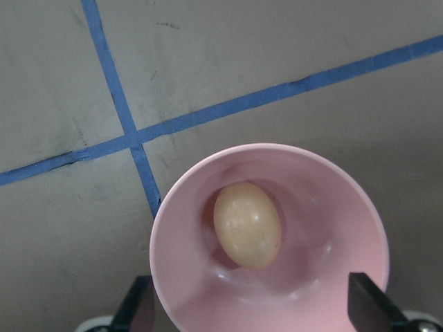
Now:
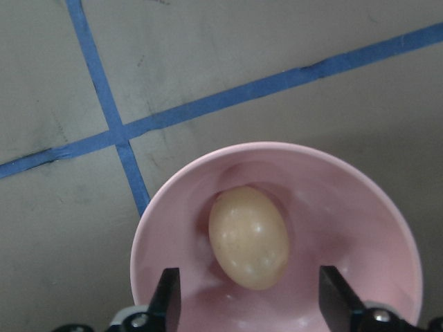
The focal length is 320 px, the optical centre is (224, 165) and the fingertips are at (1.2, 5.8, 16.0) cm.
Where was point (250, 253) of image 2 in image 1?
[249, 237]
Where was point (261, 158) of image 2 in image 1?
[258, 157]
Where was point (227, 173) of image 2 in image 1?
[229, 171]
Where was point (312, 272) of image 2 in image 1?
[302, 254]
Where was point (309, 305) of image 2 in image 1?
[299, 282]
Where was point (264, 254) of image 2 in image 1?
[261, 238]
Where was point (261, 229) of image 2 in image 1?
[258, 218]
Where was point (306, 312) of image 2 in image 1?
[298, 288]
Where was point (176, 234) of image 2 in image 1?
[185, 223]
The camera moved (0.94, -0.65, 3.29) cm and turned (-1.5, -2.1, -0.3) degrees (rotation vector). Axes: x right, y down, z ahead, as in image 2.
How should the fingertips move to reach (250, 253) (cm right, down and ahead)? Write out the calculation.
In image 1: (249, 237)
Lens distortion: small
Without the rotation = (249, 237) rotated by (1.5, 2.1, 0.3) degrees = (260, 229)
Shift in y = 229 - 253 = -24 px
Pixels from centre = 229 - 165 = 64 px
Depth = (focal length * move down - pixels from centre * move ahead) / shift = (320 * (-0.65) - 64 * 3.29) / (-24) = (-208 - 210.56) / (-24) = -418.56 / (-24) = 17.4 cm
Right of the camera = (x - centre x) * depth / focal length = (250 - 224) * 17.4 / 320 = 1.4 cm
Down from the camera = (y - centre y) * depth / focal length = (253 - 165) * 17.4 / 320 = 4.8 cm
Offset = (right, down, depth) - fingertips = (1.4, 4.8, 17.4) - (1.2, 5.8, 16.0) = (0.2, -1.0, 1.4) cm
Between the fingers? no
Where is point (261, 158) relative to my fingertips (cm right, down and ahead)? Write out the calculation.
In image 1: (258, 157)
Lens distortion: small
Without the rotation = (258, 157) rotated by (1.5, 2.1, 0.3) degrees = (270, 149)
Shift in x = 270 - 261 = 9 px, too small to triangulate
Depth by eye: about 16.3 cm
Right of the camera = (x - centre x) * depth / focal length = (261 - 224) * 16.3 / 320 = 1.9 cm
Down from the camera = (y - centre y) * depth / focal length = (158 - 165) * 16.3 / 320 = -0.4 cm
Offset = (right, down, depth) - fingertips = (1.9, -0.4, 16.3) - (1.2, 5.8, 16.0) = (0.7, -6.2, 0.3) cm
Between the fingers? no
